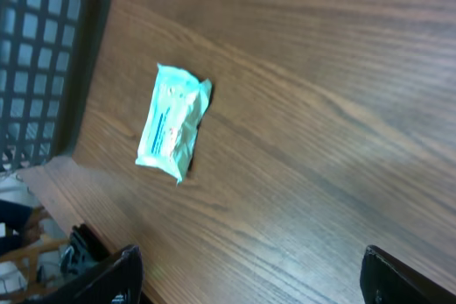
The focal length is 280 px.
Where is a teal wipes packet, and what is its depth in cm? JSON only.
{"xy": [180, 93], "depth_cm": 31.6}
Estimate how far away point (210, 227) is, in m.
0.343
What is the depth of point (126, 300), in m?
0.083
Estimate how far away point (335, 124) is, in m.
0.258
